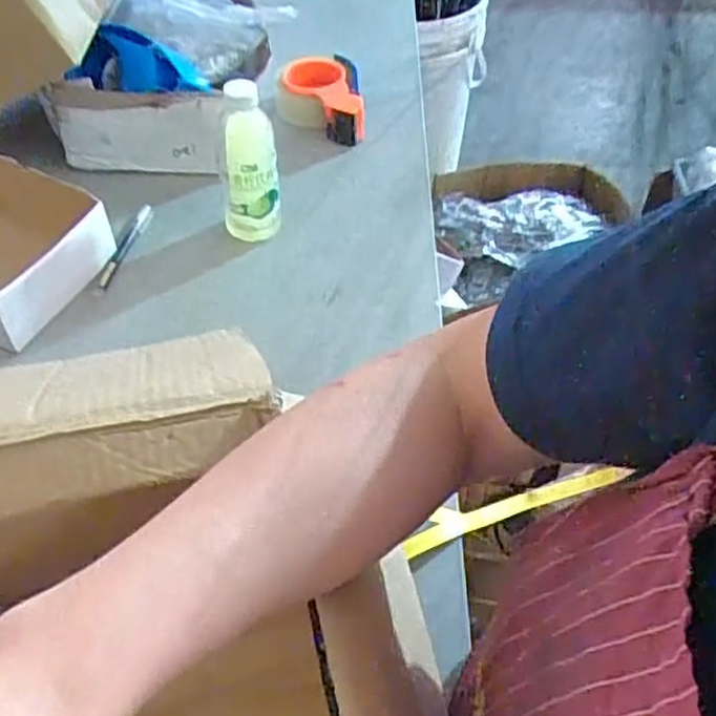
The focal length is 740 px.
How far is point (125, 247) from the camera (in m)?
0.79
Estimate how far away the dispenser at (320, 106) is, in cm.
93.7
